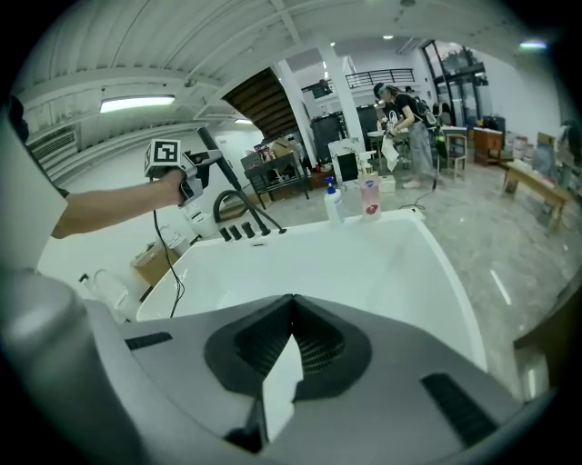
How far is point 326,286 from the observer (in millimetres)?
700

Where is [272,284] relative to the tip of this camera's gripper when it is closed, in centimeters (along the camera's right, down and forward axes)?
(-12.1, 29.1, 71.6)

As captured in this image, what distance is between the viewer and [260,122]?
10.713ft

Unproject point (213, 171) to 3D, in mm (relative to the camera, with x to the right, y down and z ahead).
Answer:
(-2268, -1691, 3413)

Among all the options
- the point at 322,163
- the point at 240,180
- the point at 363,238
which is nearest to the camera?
the point at 363,238

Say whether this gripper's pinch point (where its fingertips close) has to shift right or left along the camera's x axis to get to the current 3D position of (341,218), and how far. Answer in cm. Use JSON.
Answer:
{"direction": "right", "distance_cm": 19.2}

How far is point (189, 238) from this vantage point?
2.625m

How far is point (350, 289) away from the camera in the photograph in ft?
2.153

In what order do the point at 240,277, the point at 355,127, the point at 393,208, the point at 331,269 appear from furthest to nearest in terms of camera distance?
the point at 355,127, the point at 393,208, the point at 240,277, the point at 331,269

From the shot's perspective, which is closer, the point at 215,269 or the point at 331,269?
the point at 331,269

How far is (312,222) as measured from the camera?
68.64 inches

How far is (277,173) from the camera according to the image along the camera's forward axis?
249.0 cm

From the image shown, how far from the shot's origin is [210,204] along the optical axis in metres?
3.274

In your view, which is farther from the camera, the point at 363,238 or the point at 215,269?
the point at 215,269

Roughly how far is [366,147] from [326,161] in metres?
0.836

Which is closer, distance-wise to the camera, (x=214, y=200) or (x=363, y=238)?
(x=363, y=238)

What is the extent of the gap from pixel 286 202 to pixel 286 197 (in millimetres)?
338

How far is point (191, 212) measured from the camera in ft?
8.498

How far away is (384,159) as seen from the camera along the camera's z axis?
2126 mm

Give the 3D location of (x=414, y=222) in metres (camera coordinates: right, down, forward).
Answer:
(0.436, -0.026, 0.397)

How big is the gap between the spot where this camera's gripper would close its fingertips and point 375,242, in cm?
53.2

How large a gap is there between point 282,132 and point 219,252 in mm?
4363

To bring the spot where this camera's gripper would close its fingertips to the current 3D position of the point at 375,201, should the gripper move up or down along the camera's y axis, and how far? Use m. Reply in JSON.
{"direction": "up", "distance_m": 0.157}

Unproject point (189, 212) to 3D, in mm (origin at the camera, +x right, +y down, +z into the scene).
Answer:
(-2246, -398, 2561)

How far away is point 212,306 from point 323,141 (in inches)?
116.88

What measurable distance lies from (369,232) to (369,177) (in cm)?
21.8

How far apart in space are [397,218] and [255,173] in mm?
2364
